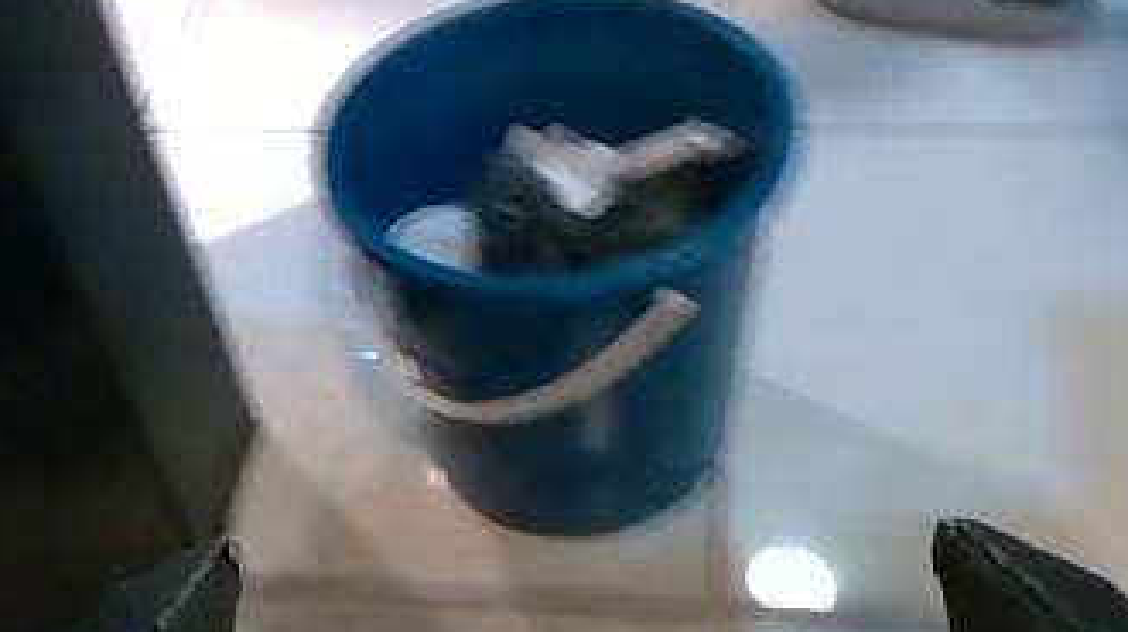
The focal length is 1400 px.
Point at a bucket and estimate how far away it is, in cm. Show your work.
Position in the image: (575, 387)
Opposite edges: (329, 201), (744, 300)
Apparent size = √((744 - 329)² + (300 - 201)²) = 427 px
Actual size ≈ 25.1 cm
Depth = focal length · actual size / apparent size = 1400 · 25.1 / 427 = 82.3 cm
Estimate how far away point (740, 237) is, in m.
0.776
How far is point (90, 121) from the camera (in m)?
0.790
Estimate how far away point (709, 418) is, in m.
0.928
